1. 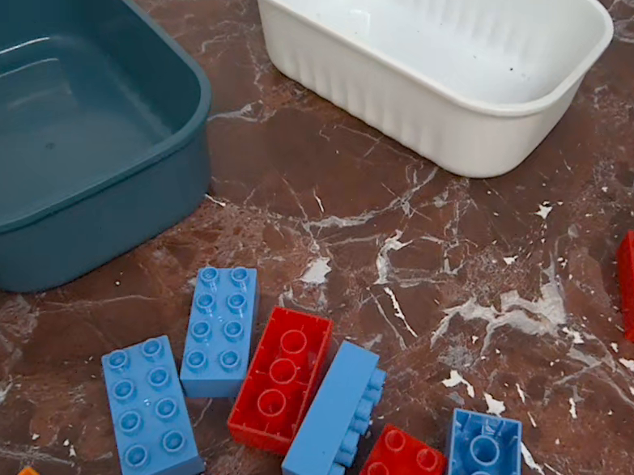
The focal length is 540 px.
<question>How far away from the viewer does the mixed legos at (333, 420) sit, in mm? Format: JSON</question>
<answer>{"answer_mm": 234}</answer>
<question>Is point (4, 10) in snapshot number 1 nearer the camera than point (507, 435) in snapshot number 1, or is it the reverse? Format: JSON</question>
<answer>{"answer": "point (507, 435) in snapshot number 1"}</answer>
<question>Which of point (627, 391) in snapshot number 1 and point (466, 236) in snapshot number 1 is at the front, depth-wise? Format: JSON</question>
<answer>{"answer": "point (627, 391) in snapshot number 1"}</answer>
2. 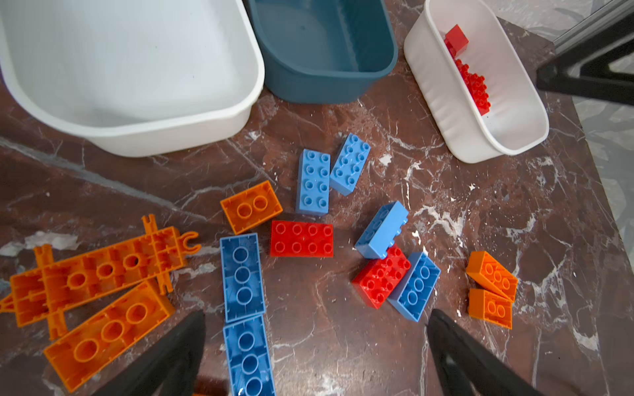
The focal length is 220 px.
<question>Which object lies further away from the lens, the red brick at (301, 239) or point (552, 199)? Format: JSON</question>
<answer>{"answer": "point (552, 199)"}</answer>
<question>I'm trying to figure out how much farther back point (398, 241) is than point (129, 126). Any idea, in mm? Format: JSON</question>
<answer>{"answer_mm": 127}</answer>
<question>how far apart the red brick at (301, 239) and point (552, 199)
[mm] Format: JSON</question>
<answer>{"answer_mm": 487}</answer>
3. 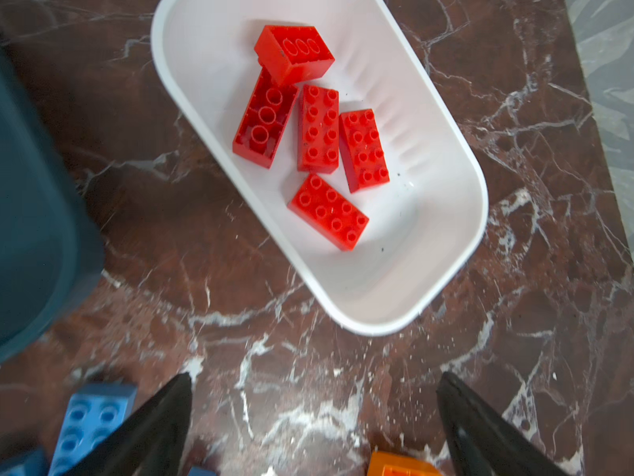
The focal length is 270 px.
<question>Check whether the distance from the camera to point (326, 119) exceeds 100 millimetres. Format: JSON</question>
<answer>{"answer": true}</answer>
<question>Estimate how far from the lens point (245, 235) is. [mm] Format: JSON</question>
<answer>{"answer_mm": 219}</answer>
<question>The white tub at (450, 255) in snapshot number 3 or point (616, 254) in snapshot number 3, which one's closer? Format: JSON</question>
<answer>{"answer": "white tub at (450, 255) in snapshot number 3"}</answer>
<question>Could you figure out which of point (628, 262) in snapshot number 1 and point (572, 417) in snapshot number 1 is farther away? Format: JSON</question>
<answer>{"answer": "point (628, 262) in snapshot number 1"}</answer>
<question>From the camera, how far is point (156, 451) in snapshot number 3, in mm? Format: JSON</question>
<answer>{"answer_mm": 78}</answer>
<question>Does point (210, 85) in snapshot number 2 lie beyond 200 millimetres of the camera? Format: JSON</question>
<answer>{"answer": true}</answer>
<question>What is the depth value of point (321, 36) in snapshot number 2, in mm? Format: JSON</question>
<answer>{"answer_mm": 311}</answer>
